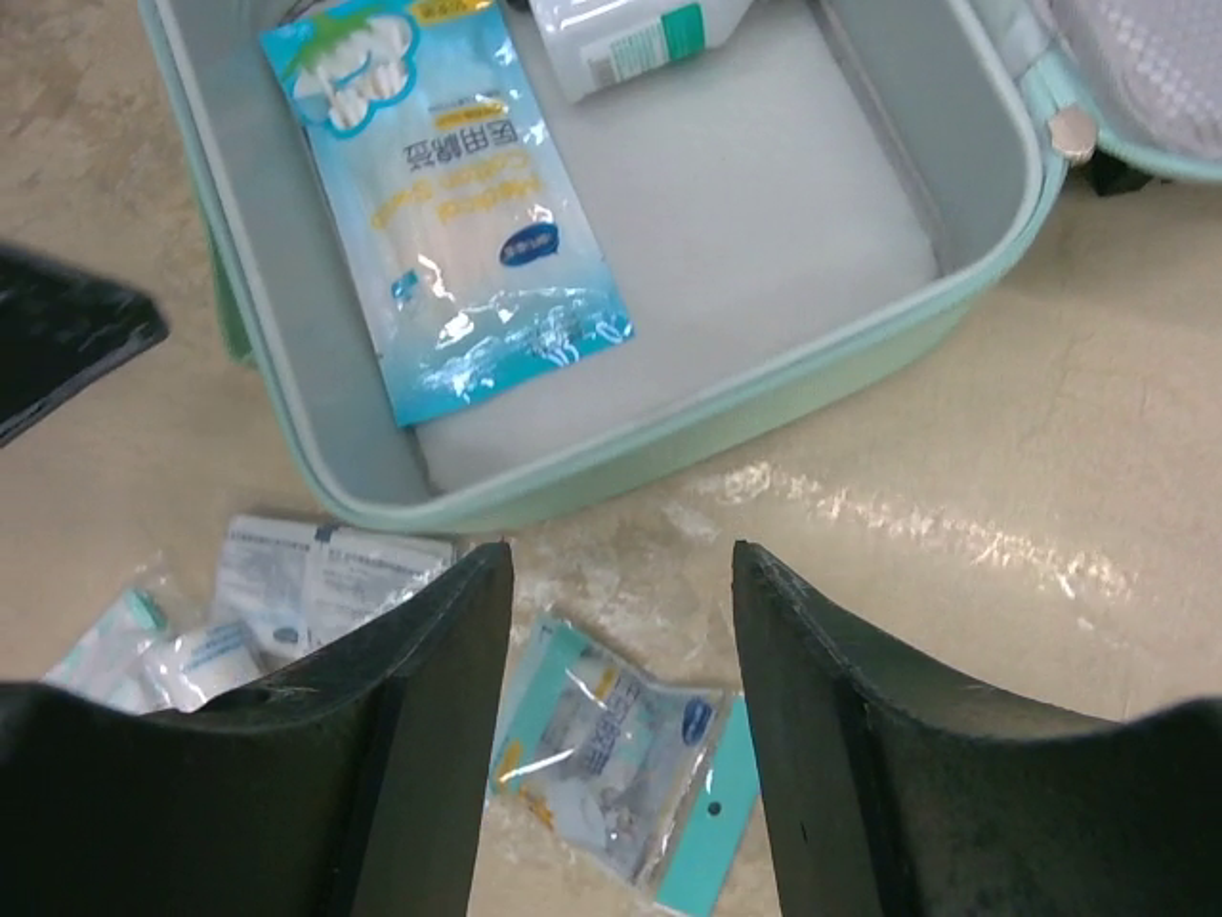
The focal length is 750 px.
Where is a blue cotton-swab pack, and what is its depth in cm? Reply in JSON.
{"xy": [482, 276], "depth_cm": 28.0}
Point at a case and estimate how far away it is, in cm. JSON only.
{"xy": [804, 195], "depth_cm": 27.8}
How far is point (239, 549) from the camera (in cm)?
29.2
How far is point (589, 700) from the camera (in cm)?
25.8
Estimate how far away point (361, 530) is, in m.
0.284
